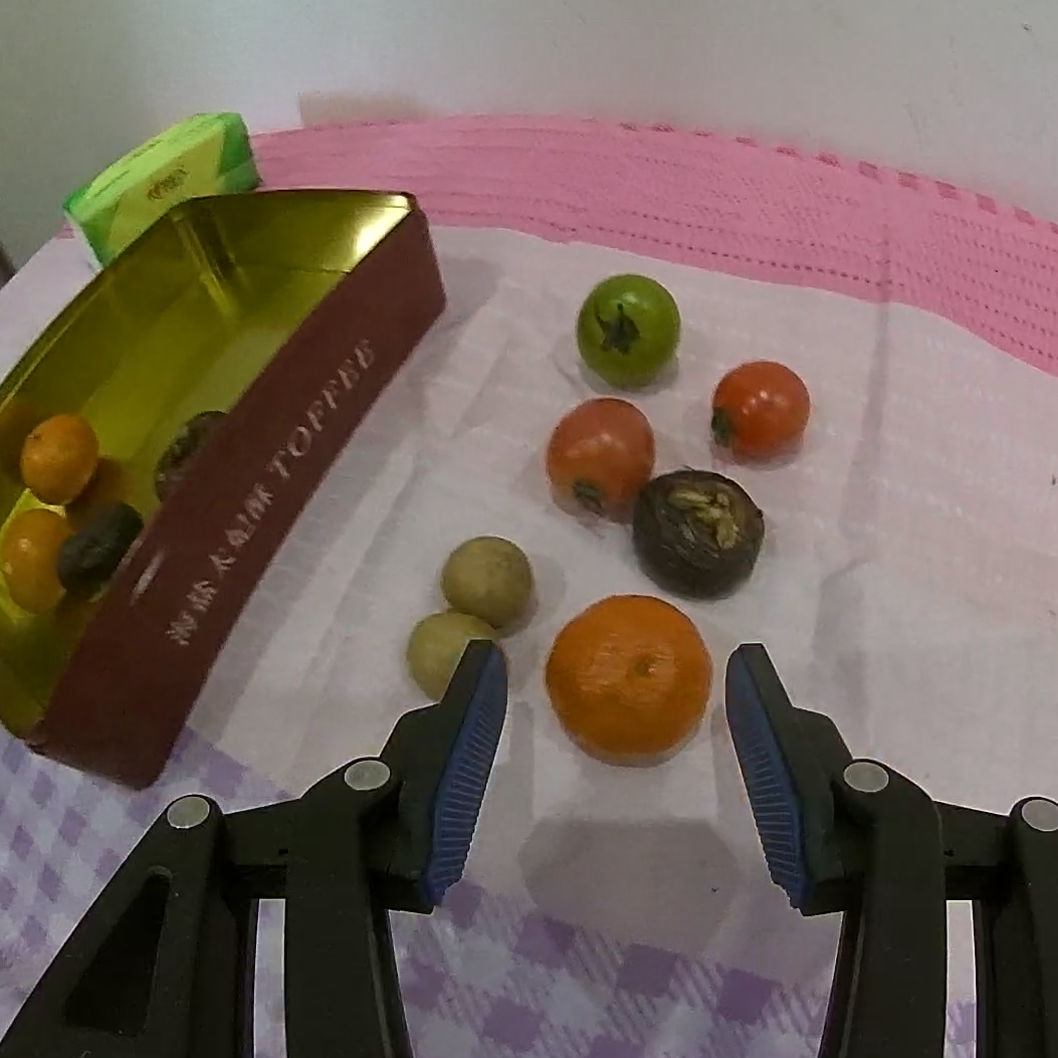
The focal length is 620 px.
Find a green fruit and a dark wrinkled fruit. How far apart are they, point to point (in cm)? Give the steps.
Green fruit: pixel (484, 576), depth ~ 15.7 cm
Dark wrinkled fruit: pixel (696, 525), depth ~ 16.5 cm
Gap across the image ~ 5.7 cm
Depth gap = 16.5 - 15.7 = 0.8 cm
Total distance = sqrt(gap across the image**2 + depth gap**2) = sqrt(5.7**2 + 0.8**2) = 5.8 cm
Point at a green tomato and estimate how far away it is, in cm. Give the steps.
Pixel: (629, 326)
Edges: (628, 274), (628, 387)
Size in the image = 387 - 274 = 113 px
True size ~ 3.9 cm
Depth = focal length * true size / size in the image = 620 * 3.9 / 113 = 21.4 cm
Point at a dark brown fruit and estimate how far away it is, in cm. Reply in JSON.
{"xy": [199, 421], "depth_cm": 18.2}
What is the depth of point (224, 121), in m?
0.298
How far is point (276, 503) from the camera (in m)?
0.179
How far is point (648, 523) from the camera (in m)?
0.170
